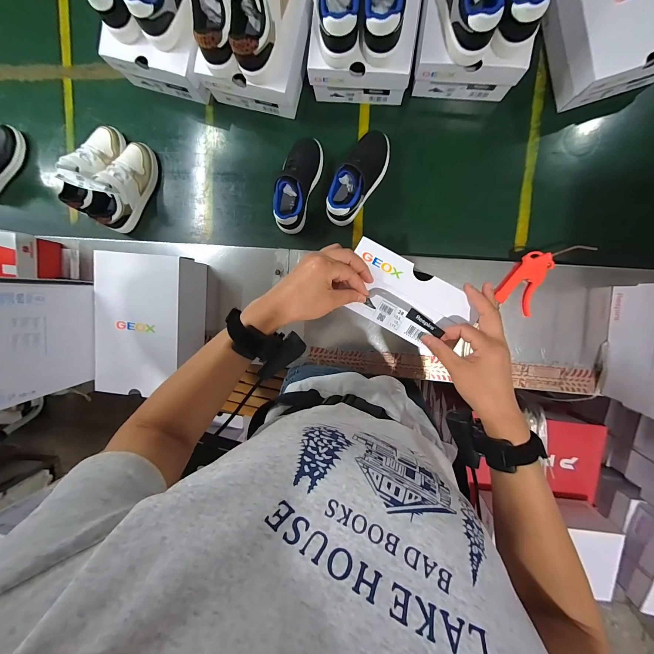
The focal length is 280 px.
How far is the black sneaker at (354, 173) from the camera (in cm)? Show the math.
Opposite edges: (387, 136), (328, 218)
Actual size across the line of sight ~ 20.5 cm
Apparent size = sqrt((387 - 328)**2 + (218 - 136)**2) = 101 px
Depth = focal length * actual size / apparent size = 280 * 20.5 / 101 = 56.8 cm
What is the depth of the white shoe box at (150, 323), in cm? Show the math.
Opposite edges: (147, 254), (147, 397)
Actual size across the line of sight ~ 30.5 cm
Apparent size = 397 - 254 = 143 px
Depth = focal length * actual size / apparent size = 280 * 30.5 / 143 = 59.7 cm
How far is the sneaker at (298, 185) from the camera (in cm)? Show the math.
Opposite edges: (313, 138), (282, 232)
Actual size across the line of sight ~ 20.5 cm
Apparent size = sqrt((313 - 282)**2 + (232 - 138)**2) = 99 px
Depth = focal length * actual size / apparent size = 280 * 20.5 / 99 = 58.0 cm
